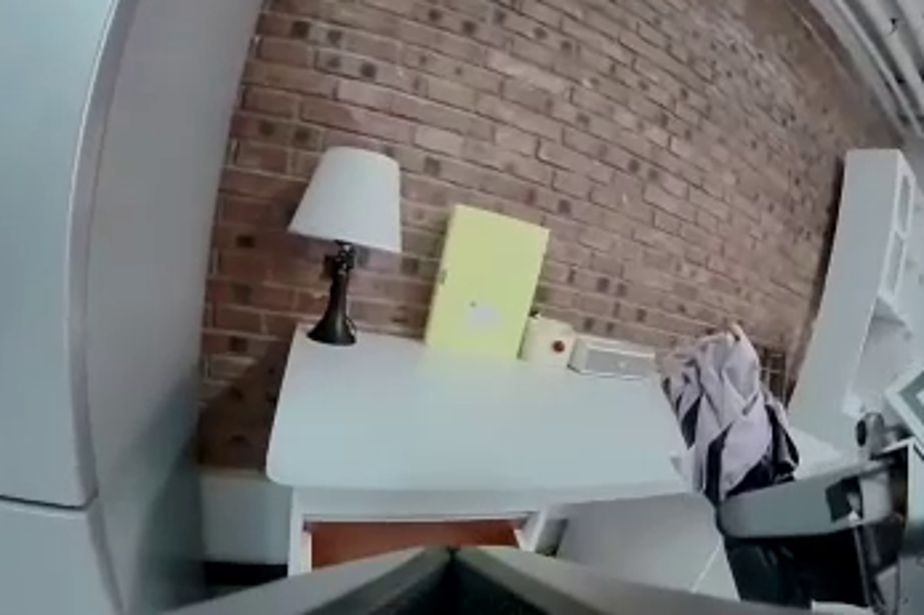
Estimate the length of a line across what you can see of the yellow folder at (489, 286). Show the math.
Real size ≈ 21.8 cm
Edges: (439, 274), (530, 296)
Size in the image = √((530 - 439)² + (296 - 274)²) = 94 px
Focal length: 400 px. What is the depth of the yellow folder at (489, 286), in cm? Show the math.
Depth = focal length · real size / size in the image = 400 · 21.8 / 94 = 92.8 cm
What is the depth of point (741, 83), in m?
1.028
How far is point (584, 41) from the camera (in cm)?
85.0
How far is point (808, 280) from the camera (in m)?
1.407
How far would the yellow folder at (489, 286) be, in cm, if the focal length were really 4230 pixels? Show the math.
Depth = focal length · real size / size in the image = 4230 · 21.8 / 94 = 981.0 cm
